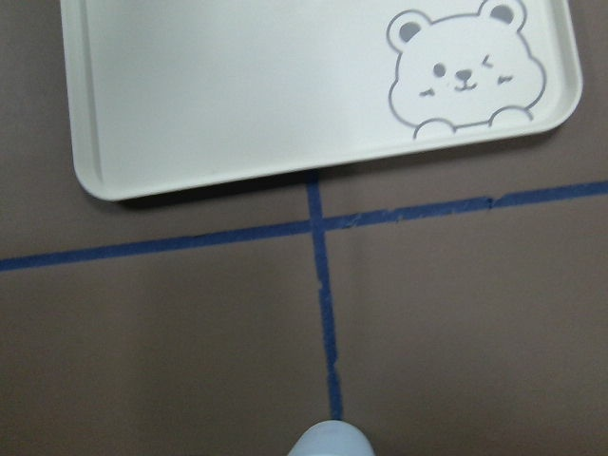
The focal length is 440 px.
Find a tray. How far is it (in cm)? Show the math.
Position in the image: (238, 95)
Endpoints: (68, 100), (579, 100)
Span in pixels = 579 - 68 = 511 px
Physical span: about 39.0 cm
Distance = focal length * physical span / span in pixels = 440 * 39.0 / 511 = 33.6 cm
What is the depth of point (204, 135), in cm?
34.6
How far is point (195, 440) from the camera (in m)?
0.332
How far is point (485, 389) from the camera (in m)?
0.311
